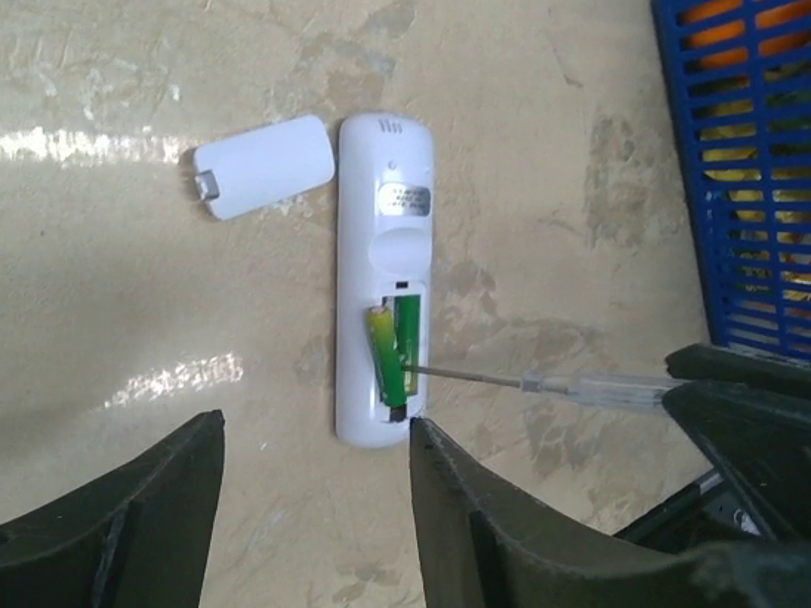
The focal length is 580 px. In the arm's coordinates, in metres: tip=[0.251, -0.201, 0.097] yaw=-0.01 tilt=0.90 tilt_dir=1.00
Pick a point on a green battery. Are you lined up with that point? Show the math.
Green battery: at (382, 330)
Spot straight below the gripper: (196, 373)
Error right in the image ≈ 0.070 m
Error up in the image ≈ 0.015 m
Image right, in the arm's axes = (cos(yaw), sin(yaw)) = (cos(-0.01), sin(-0.01)) = (1.000, -0.010)
Image up, in the arm's axes = (-sin(yaw), cos(yaw)) = (0.010, 1.000)
Move = error right × image right + error up × image up = 0.070 × (1.000, -0.010) + 0.015 × (0.010, 1.000) = (0.070, 0.014) m
Goal = tip + move = (0.251, -0.201) + (0.070, 0.014) = (0.321, -0.187) m
Length of the move = √(0.070² + 0.014²) = 0.071 m
Lined up (within 0.02 m)? 0.071 ≥ 0.02, so no
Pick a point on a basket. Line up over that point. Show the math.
Basket: at (733, 30)
Spot straight below the gripper: (196, 373)
Error right in the image ≈ 0.304 m
Error up in the image ≈ 0.178 m
Image right, in the arm's axes = (cos(yaw), sin(yaw)) = (cos(-0.01), sin(-0.01)) = (1.000, -0.010)
Image up, in the arm's axes = (-sin(yaw), cos(yaw)) = (0.010, 1.000)
Move = error right × image right + error up × image up = 0.304 × (1.000, -0.010) + 0.178 × (0.010, 1.000) = (0.306, 0.175) m
Goal = tip + move = (0.251, -0.201) + (0.306, 0.175) = (0.557, -0.026) m
Length of the move = √(0.306² + 0.175²) = 0.353 m
Lined up already (within 0.02 m)? 0.353 ≥ 0.02, so no
